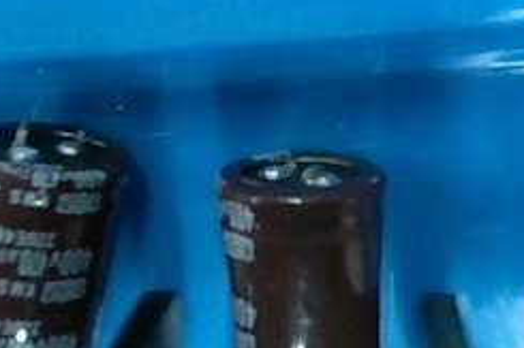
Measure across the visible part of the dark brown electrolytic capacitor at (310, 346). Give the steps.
Physical span ≈ 2.3 cm
Opposite edges: (236, 346), (379, 346)
Span in pixels = 379 − 236 = 143 px
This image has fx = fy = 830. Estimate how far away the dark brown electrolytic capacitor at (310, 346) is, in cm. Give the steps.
Distance from the camera = focal length × physical span ÷ span in pixels = 830 × 2.3 ÷ 143 = 13.3 cm
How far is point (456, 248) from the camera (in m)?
0.16
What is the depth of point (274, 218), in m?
0.12
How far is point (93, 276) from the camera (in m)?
0.14
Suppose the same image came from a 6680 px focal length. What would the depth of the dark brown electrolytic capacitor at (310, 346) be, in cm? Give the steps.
Distance from the camera = focal length × physical span ÷ span in pixels = 6680 × 2.3 ÷ 143 = 107.4 cm
